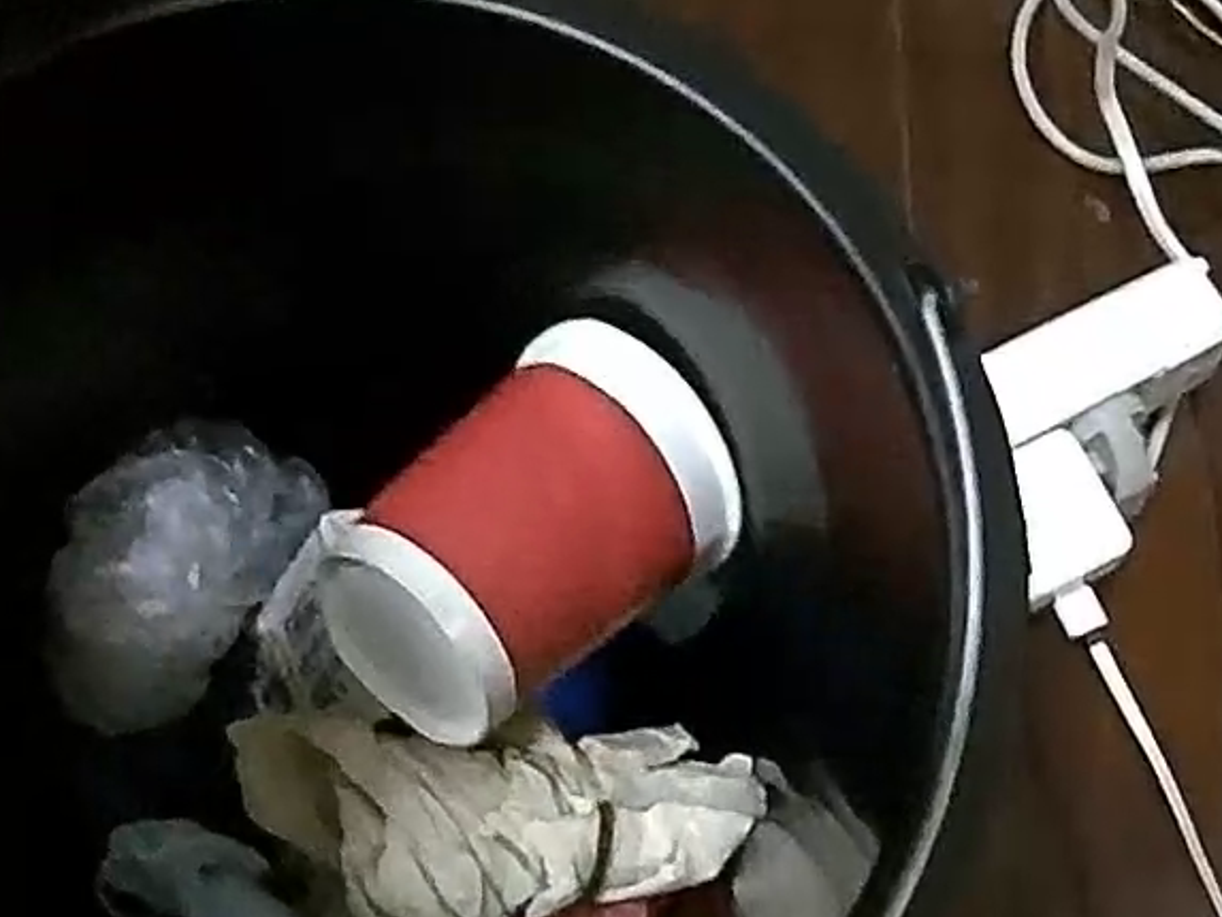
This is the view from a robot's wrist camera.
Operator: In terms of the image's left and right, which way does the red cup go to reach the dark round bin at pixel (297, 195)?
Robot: left
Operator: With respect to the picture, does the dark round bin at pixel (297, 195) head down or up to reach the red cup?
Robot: down
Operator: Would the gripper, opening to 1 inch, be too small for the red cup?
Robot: yes
